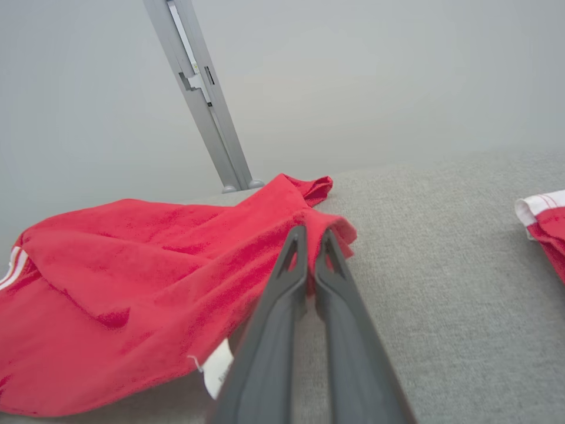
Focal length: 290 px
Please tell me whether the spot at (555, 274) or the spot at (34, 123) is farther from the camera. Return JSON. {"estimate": "spot at (34, 123)"}
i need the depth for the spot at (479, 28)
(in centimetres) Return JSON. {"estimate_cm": 51.7}
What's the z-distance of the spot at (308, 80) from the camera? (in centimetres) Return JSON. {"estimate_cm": 59.3}
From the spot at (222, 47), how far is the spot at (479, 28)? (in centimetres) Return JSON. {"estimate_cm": 49.4}
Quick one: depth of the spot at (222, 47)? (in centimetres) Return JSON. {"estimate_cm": 57.2}
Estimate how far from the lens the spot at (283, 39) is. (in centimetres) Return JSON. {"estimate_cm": 55.6}
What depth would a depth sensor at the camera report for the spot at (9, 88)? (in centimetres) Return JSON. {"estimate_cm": 63.3}
